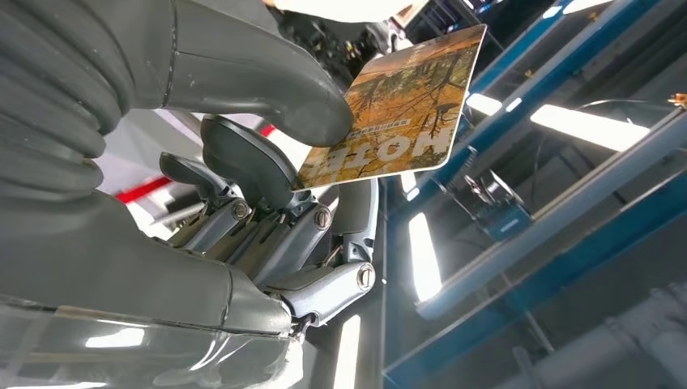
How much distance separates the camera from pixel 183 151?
53.29 inches

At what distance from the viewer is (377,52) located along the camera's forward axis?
2031 millimetres

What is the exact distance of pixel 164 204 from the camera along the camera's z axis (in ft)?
3.921

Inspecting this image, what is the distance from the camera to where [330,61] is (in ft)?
6.406
